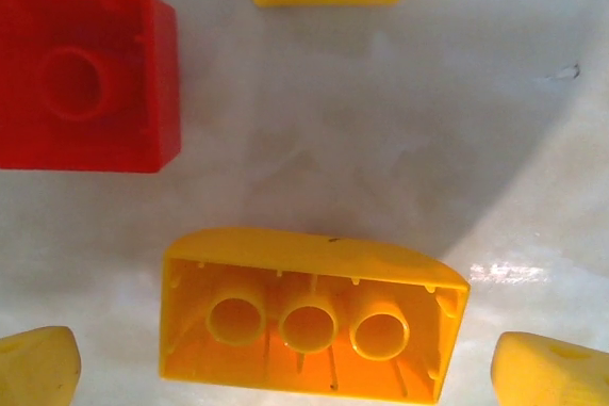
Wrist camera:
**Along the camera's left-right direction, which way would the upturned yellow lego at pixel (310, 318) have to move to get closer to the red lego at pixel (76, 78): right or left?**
left

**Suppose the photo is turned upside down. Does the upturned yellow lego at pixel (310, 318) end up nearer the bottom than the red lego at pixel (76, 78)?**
no

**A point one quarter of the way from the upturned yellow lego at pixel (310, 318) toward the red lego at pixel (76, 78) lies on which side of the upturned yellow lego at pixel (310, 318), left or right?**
left

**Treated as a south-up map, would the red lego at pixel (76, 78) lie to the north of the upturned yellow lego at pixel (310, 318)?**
no

